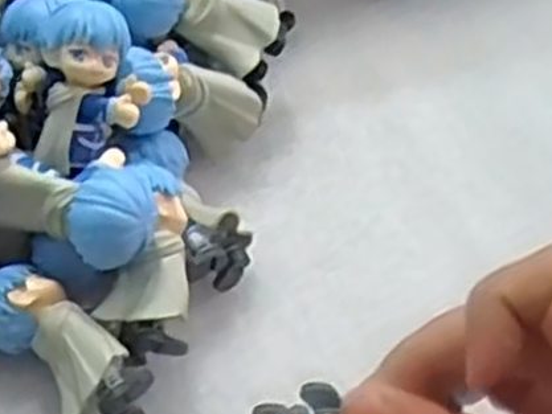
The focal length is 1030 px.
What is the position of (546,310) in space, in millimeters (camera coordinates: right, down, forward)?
(62, 24, 245)

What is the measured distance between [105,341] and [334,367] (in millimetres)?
81

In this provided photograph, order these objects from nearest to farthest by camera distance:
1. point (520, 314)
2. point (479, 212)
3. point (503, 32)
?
point (520, 314), point (479, 212), point (503, 32)

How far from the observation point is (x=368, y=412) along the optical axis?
273mm

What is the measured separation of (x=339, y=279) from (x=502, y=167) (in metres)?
0.084

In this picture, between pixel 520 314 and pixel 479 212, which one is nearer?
pixel 520 314

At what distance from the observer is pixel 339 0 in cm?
43.7

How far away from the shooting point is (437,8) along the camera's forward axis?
0.445 metres

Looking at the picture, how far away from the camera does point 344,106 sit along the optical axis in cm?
40.5

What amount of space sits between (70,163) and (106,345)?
0.063 m

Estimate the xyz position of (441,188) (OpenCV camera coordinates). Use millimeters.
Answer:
(60, -7, 388)

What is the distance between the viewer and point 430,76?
0.422m

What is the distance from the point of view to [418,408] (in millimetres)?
271

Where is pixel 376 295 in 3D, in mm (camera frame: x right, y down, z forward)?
(34, 30, 355)

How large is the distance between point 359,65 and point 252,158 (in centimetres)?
6.7

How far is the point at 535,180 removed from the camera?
1.297 ft

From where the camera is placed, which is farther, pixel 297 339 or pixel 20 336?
pixel 297 339

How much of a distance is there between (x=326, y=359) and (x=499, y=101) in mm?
140

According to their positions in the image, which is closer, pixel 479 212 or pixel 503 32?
pixel 479 212

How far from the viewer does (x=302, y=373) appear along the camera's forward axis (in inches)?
13.11

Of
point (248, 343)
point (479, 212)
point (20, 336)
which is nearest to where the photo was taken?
point (20, 336)

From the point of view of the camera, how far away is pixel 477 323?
9.94 inches
